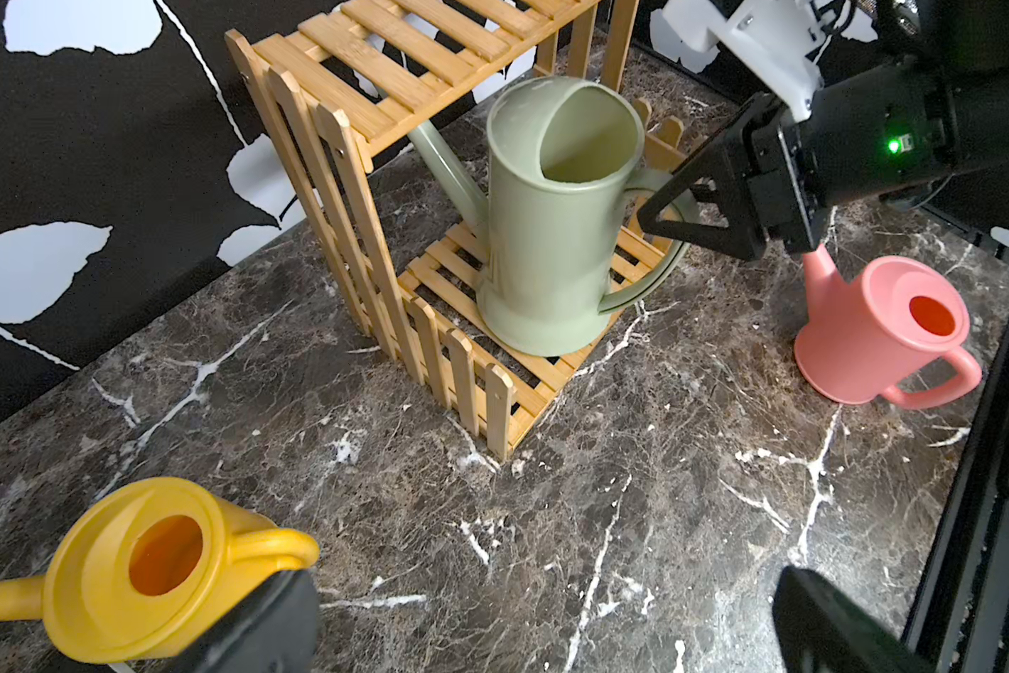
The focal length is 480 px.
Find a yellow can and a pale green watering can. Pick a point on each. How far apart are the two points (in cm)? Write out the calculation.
Yellow can: at (146, 571), depth ≈ 29.0 cm
Pale green watering can: at (553, 246), depth ≈ 35.4 cm
Difference across the image ≈ 31.5 cm
Depth difference = 35.4 - 29.0 = 6.4 cm
Distance = √(difference across the image² + depth difference²) = √(31.5² + 6.4²) = 32.1 cm
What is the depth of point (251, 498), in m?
0.414
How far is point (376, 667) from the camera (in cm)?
36.3
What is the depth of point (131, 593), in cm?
27.6
